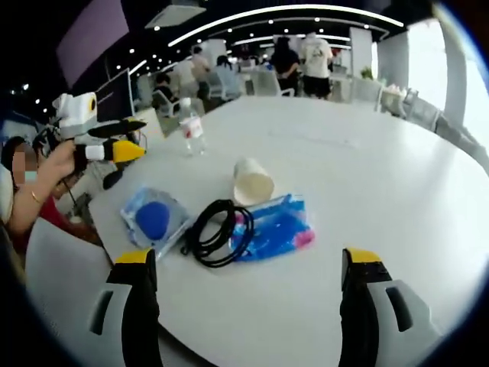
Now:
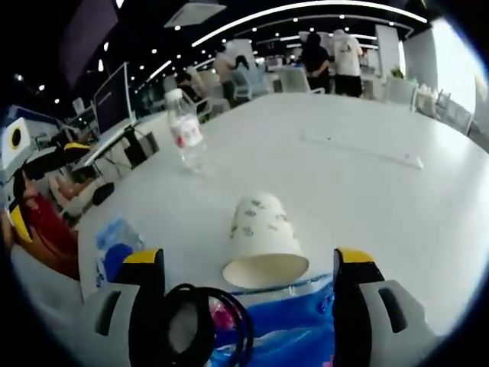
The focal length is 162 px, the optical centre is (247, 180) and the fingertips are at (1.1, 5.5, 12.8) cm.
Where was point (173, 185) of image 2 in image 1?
[182, 164]
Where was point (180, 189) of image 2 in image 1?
[188, 166]
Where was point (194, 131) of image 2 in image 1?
[200, 128]
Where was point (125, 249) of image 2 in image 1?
[157, 205]
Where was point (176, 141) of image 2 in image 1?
[185, 134]
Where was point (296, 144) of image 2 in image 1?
[269, 136]
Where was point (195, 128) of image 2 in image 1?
[200, 126]
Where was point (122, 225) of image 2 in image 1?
[147, 191]
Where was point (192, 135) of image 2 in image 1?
[196, 130]
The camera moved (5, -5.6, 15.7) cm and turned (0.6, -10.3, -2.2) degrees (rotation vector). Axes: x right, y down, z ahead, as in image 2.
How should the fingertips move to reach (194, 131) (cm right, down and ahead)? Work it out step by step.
Match in image 1: (200, 128)
Lens distortion: small
Without the rotation = (200, 128) rotated by (-0.6, 10.3, 2.2) degrees = (232, 130)
Disparity in x = 232 − 194 = 38 px
Pixels from centre = 232 − 247 = -15 px
Depth = (focal length × move right − pixels from centre × move ahead) / disparity = (162 × 5 − (-15) × 15.7) / 38 = (810 − (-235.5)) / 38 = 1045.5 / 38 = 27.5 cm
Right of the camera ≈ -9.8 cm
Down from the camera ≈ -9.0 cm
Offset = (right, down, depth) − fingertips = (-9.8, -9.0, 27.5) − (1.1, 5.5, 12.8) = (-10.9, -14.5, 14.7) cm
Between the fingers? no
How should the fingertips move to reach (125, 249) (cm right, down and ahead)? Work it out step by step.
Match in image 1: (157, 205)
Lens distortion: too large to triangulate
Estimated depth ≈ 17.4 cm
Right of the camera ≈ -18.2 cm
Down from the camera ≈ 10.3 cm
Offset = (right, down, depth) − fingertips = (-18.2, 10.3, 17.4) − (1.1, 5.5, 12.8) = (-19.3, 4.8, 4.6) cm
Between the fingers? no
